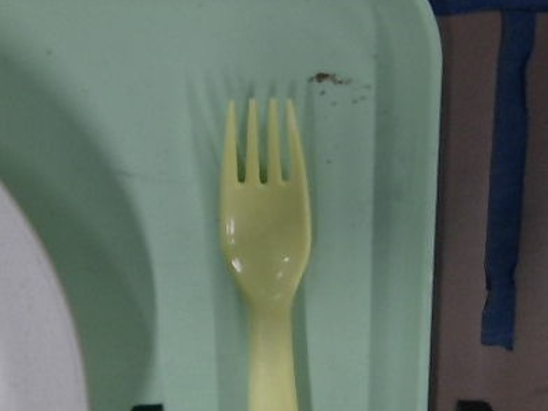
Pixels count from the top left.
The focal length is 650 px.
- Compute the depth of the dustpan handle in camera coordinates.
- I can't tell, because I don't see any dustpan handle.
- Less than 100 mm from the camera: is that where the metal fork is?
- I can't tell, because I don't see any metal fork.
- Where in the image do you see the slim pale-yellow plastic fork, and how far from the camera (in mm)?
- (x=267, y=283), 185 mm
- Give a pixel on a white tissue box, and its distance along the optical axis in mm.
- The camera can't see the white tissue box from here.
